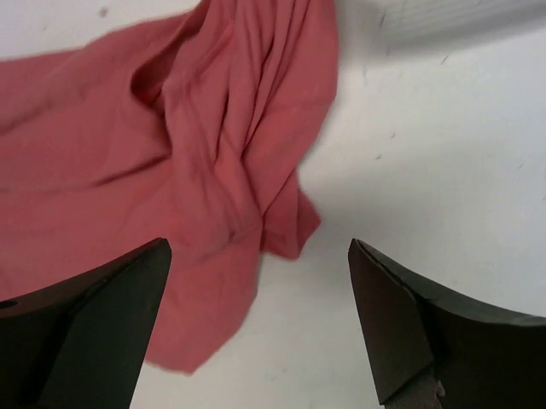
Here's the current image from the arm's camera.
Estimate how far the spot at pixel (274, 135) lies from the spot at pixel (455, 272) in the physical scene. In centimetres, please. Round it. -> 21 centimetres
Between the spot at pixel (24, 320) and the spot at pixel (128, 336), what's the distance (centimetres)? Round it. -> Somewhere around 5 centimetres.
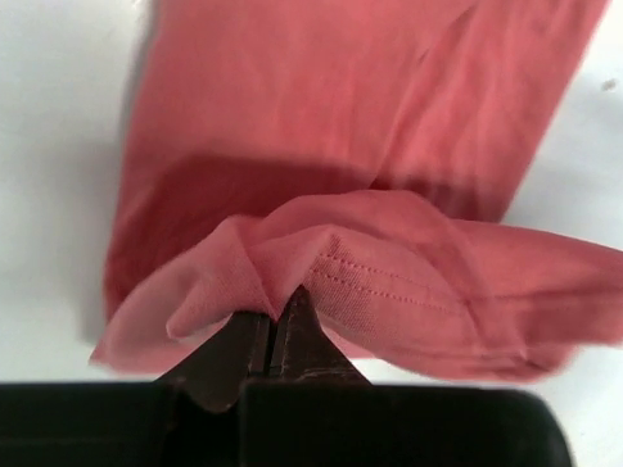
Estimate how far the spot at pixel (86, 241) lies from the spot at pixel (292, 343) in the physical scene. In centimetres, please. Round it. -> 17 centimetres
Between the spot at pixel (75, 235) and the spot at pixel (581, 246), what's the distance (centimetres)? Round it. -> Somewhere around 22 centimetres.
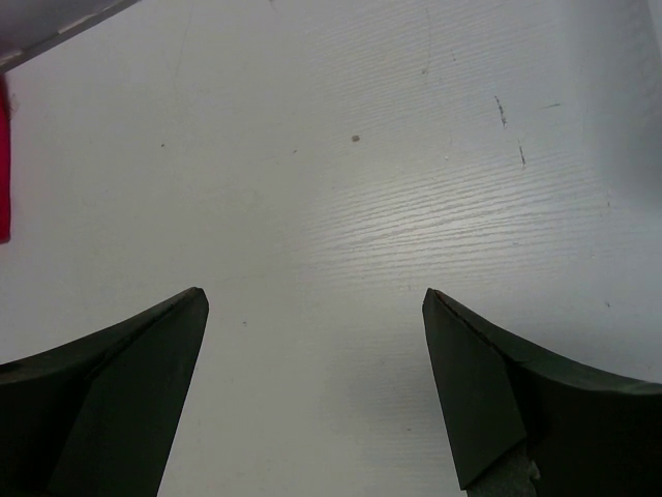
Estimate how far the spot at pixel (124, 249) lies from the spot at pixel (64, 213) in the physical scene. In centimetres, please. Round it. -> 11 centimetres
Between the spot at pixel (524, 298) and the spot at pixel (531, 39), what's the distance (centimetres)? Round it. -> Somewhere around 18 centimetres.
